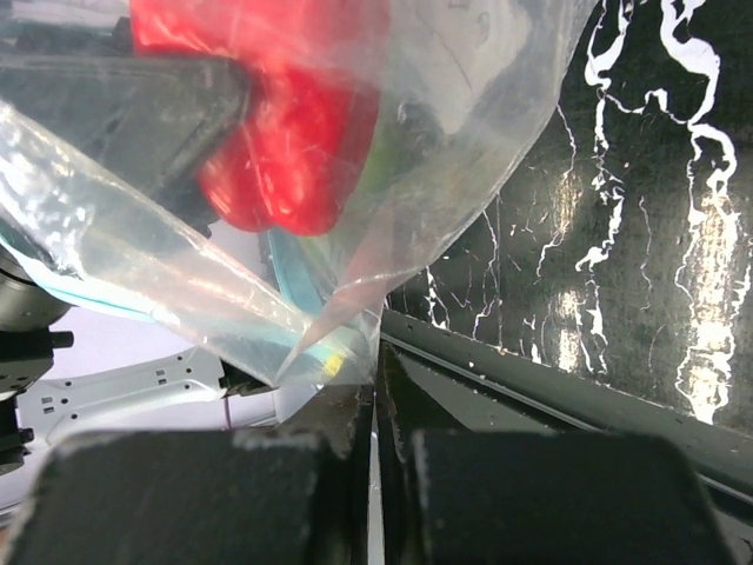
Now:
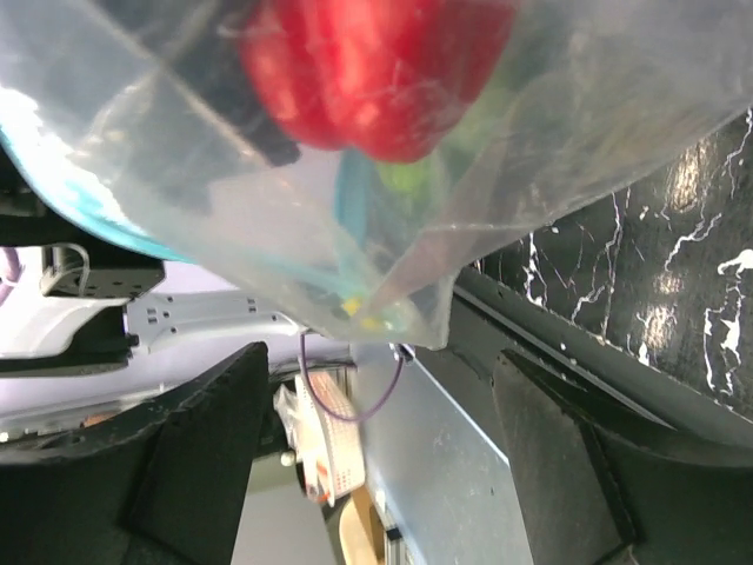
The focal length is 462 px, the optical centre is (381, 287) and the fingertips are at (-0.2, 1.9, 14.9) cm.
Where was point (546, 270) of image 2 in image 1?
[444, 294]
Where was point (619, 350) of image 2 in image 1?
[516, 355]
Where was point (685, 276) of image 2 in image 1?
[553, 278]
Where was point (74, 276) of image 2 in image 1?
out of view
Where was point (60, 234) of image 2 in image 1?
out of view
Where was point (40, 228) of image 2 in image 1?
out of view
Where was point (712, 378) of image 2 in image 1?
[590, 362]
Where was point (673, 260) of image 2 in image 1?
[542, 266]
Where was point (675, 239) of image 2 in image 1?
[540, 248]
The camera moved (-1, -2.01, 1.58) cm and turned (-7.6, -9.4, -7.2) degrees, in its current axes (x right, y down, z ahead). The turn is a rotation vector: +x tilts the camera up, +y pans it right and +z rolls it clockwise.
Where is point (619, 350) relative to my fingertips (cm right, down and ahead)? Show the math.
Match in image 1: (516, 355)
Lens distortion: small
With the camera's turn undone = (516, 355) rotated by (7.6, 9.4, 7.2) degrees = (594, 318)
Disparity in y = 318 - 350 = -32 px
Pixels from centre = 318 - 287 = 31 px
Depth = (focal length · move down - pixels from centre · move ahead) / disparity = (462 · (-2.01) - 31 · 1.58) / (-32) = (-928.62 - 48.98) / (-32) = -977.6 / (-32) = 30.6 cm
Right of the camera = (x - centre x) · depth / focal length = (619 - 381) · 30.6 / 462 = 15.8 cm
Down from the camera = (y - centre y) · depth / focal length = (350 - 287) · 30.6 / 462 = 4.2 cm
From the fingertips = (right, down, depth) - fingertips = (15.8, 4.2, 30.6) - (-0.2, 1.9, 14.9) = (16.0, 2.3, 15.7) cm
If I closed now, would that point be between the fingertips? no
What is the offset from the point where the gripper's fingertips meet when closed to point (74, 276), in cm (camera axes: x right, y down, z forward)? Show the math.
Match in image 1: out of view, so can't triangulate
Depth ≈ 23.9 cm
Right of the camera ≈ -16.1 cm
Down from the camera ≈ -0.6 cm
From the fingertips = (right, down, depth) - fingertips = (-16.1, -0.6, 23.9) - (-0.2, 1.9, 14.9) = (-15.9, -2.5, 9.0) cm
If I closed now, would that point be between the fingertips? no
